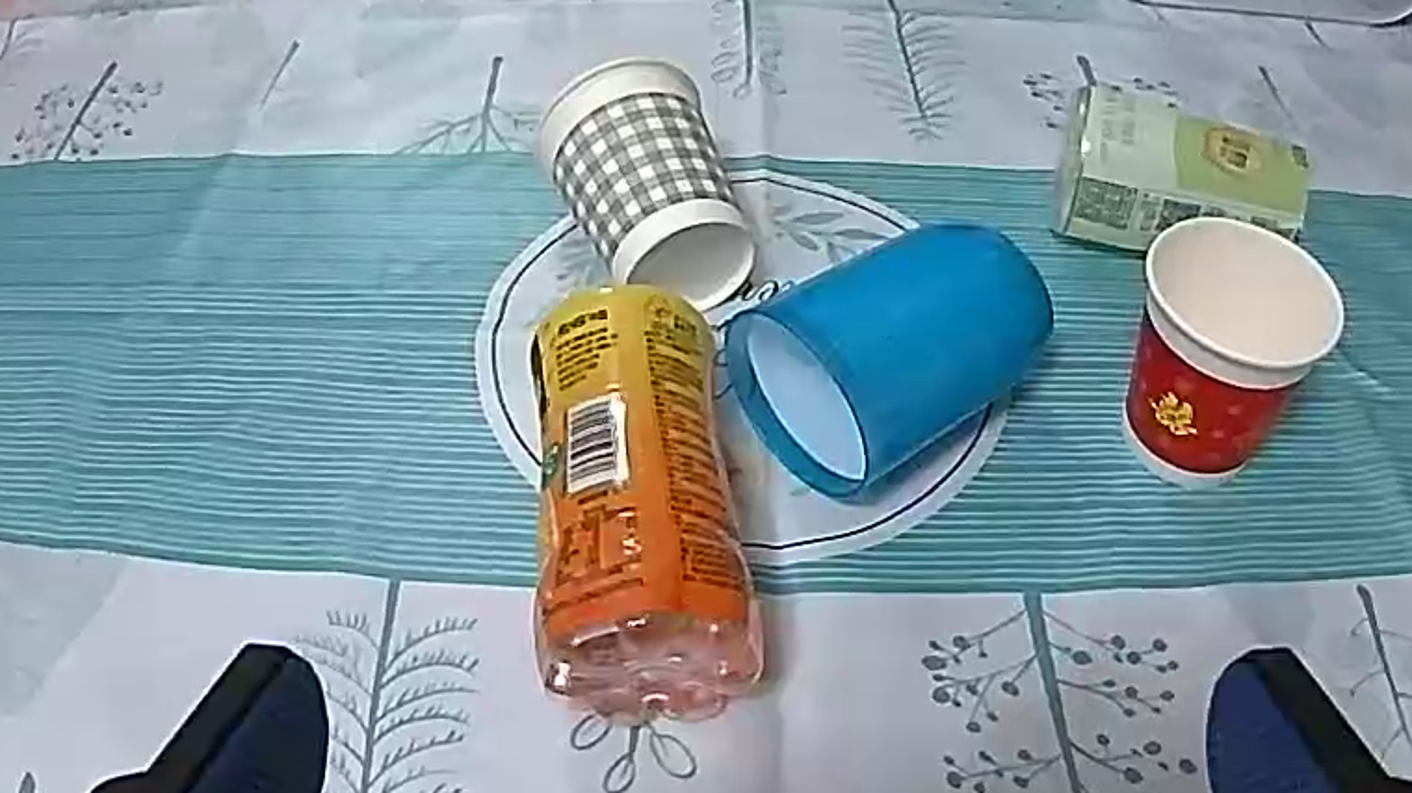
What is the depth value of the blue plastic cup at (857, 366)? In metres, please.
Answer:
0.351 m
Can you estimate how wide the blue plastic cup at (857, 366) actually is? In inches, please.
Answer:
2.6 in
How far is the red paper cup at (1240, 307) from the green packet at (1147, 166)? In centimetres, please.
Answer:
9.5 cm
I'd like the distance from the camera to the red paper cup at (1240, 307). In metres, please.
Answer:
0.364 m
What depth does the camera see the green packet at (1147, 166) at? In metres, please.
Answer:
0.438 m
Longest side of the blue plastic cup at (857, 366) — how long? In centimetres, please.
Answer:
11.2 cm
